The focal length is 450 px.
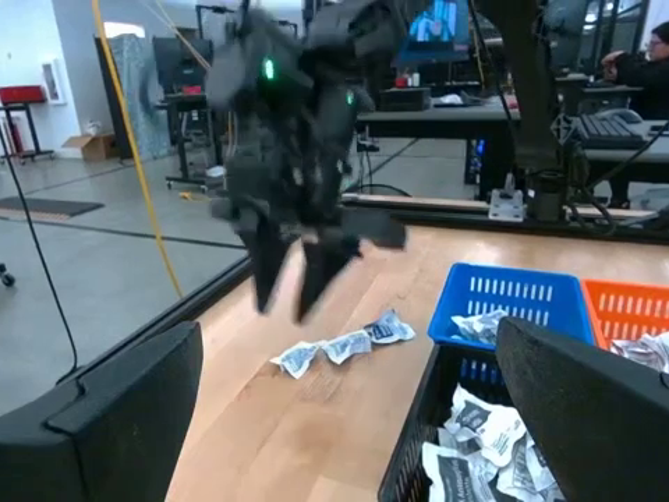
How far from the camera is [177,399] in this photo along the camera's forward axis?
0.088 meters

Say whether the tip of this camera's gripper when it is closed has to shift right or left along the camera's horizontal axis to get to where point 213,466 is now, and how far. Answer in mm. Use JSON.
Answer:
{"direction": "left", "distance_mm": 88}

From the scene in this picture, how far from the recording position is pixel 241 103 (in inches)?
12.67

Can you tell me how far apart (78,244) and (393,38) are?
110.61 inches

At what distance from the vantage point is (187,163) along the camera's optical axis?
13.595ft

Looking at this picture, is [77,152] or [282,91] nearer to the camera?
[282,91]

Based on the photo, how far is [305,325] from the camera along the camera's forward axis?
48.4 cm

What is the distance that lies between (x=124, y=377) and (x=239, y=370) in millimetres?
357

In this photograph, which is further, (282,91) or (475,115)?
(475,115)

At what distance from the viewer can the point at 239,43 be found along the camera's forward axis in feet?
1.080

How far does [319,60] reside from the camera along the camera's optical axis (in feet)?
1.215

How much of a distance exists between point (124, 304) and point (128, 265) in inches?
17.82

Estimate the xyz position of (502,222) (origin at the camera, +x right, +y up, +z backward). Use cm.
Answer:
(26.6, 4.5, -73.7)

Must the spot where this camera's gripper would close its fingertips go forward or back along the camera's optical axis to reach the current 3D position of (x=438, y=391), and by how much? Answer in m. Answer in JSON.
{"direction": "forward", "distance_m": 0.218}

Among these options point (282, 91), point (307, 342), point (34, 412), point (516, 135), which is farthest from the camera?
point (516, 135)

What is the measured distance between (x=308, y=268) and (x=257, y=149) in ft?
0.345

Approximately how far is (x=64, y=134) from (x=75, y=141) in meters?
0.134

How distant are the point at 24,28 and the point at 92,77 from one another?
686 mm

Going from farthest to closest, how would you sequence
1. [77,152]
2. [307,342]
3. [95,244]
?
[77,152], [95,244], [307,342]

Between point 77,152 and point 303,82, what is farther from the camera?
point 77,152

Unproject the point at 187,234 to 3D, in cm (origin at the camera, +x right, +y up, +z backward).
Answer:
(-91.3, 9.9, -274.1)

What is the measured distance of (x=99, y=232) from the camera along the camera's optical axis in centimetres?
287.6

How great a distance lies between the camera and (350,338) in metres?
0.450

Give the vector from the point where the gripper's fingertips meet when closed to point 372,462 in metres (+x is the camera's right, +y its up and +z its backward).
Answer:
(0.023, -0.127, -0.203)

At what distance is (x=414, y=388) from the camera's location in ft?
1.267

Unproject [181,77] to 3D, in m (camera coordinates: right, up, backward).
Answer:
(-1.375, 1.558, -3.970)

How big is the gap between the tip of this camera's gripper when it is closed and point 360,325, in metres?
0.378
